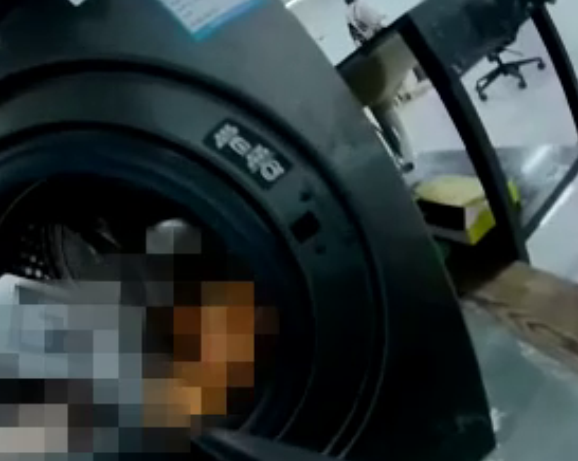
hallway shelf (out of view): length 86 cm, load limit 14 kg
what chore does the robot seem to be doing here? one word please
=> laundry
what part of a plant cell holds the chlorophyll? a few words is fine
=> the chloroplasts
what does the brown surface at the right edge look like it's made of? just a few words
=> wood, or something wood-look
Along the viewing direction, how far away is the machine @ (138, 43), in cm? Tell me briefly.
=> Estimated at 17.4 centimeters.
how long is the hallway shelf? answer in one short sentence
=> the hallway shelf is 86 cm long.
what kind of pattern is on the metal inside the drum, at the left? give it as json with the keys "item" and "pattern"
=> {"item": "drum interior", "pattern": "small round holes"}
